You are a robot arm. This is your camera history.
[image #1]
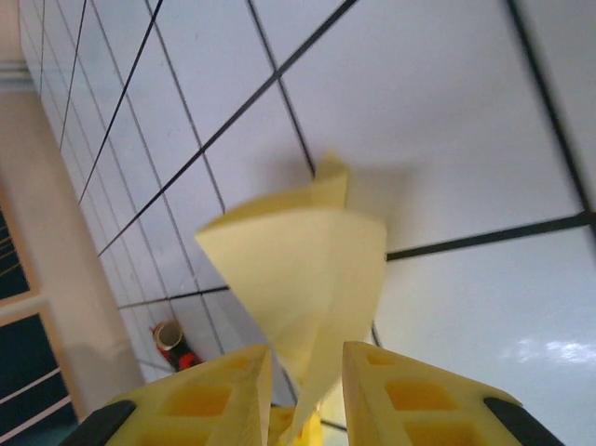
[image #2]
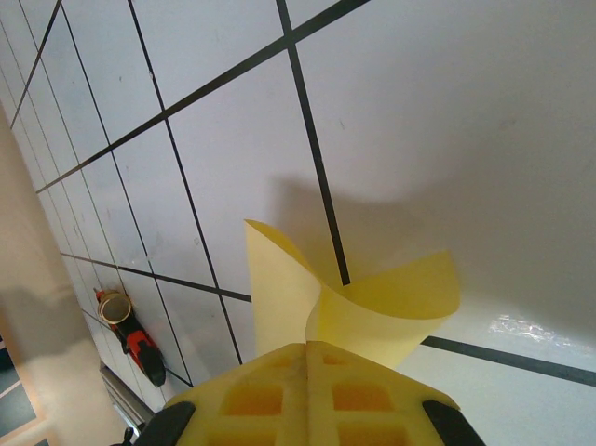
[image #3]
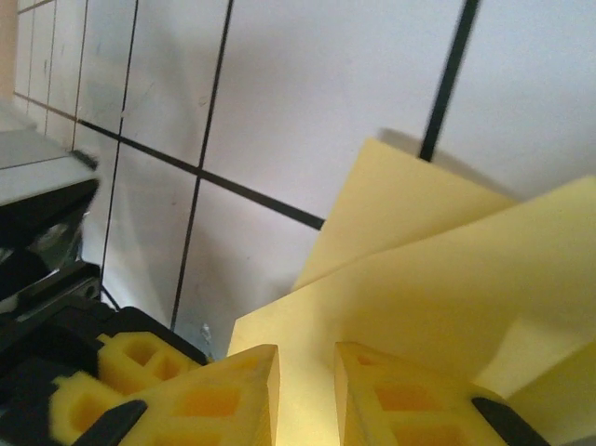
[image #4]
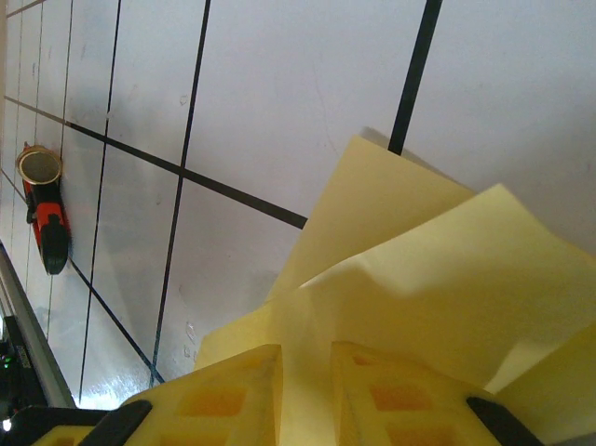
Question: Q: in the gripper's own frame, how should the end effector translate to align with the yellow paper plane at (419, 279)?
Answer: Right by 0.025 metres / up by 0.025 metres

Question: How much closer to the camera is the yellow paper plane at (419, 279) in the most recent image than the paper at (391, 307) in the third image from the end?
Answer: 0.031 metres

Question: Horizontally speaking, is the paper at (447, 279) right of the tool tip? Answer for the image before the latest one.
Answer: Yes

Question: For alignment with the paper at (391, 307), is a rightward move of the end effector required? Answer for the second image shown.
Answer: Yes

